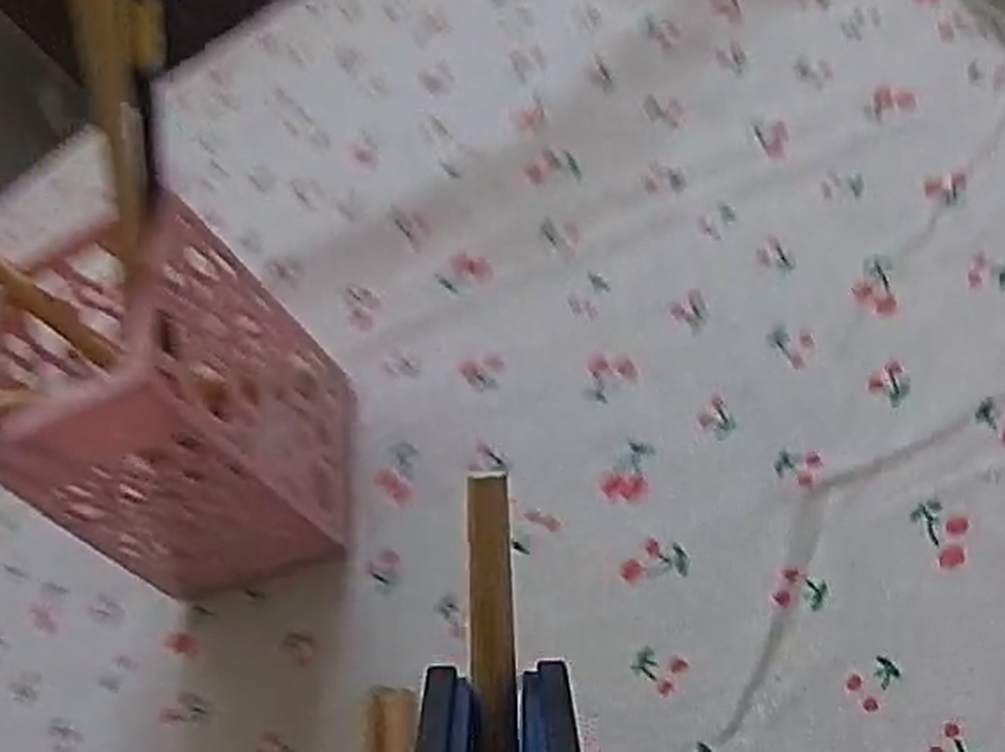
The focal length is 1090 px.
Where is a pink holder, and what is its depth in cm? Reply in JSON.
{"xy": [196, 461], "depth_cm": 28.4}
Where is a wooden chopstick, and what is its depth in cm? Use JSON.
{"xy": [491, 565], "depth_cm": 13.3}
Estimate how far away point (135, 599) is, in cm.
35.8
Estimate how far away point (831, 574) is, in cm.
25.2
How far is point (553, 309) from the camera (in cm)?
34.0
